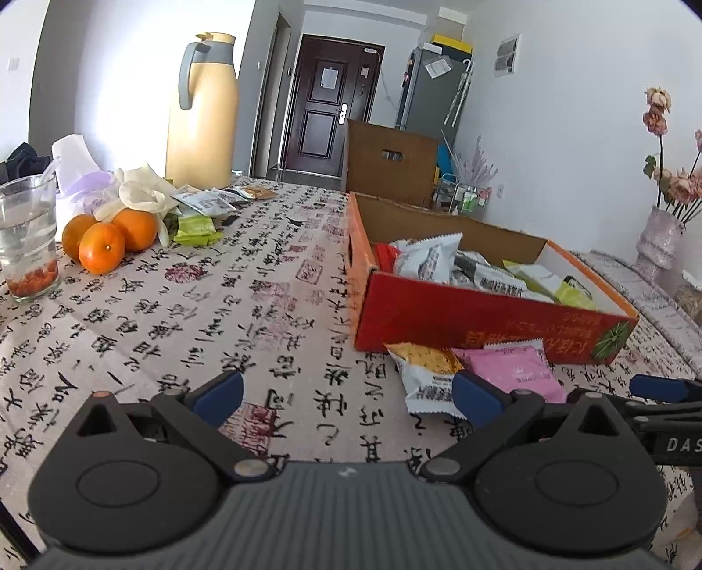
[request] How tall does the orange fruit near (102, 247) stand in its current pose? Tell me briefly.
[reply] I'd say 1.9 in.
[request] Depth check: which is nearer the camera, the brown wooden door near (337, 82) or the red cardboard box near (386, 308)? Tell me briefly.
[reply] Pretty sure it's the red cardboard box.
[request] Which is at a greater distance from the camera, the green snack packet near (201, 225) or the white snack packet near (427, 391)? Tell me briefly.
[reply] the green snack packet
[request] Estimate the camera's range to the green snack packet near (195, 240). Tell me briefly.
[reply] It's 13.6 in away.
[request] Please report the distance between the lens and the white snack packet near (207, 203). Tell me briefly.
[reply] It's 15.4 in away.
